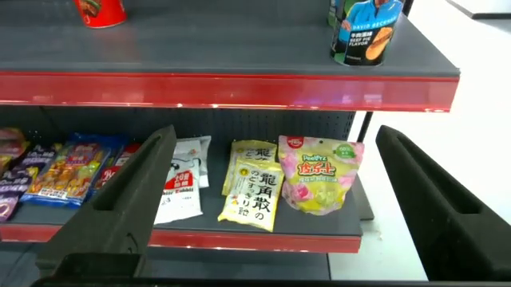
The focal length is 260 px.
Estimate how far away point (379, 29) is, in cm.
27.4
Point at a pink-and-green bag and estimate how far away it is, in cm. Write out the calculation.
Position in the image: (319, 176)
Endpoints: (284, 173), (354, 180)
Span in pixels = sqrt((354 - 284)^2 + (180 - 173)^2) = 70 px
Real span ≈ 15.2 cm
Distance = focal length * real span / span in pixels = 260 * 15.2 / 70 = 56.5 cm
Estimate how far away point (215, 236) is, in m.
0.621
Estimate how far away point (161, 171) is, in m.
0.108
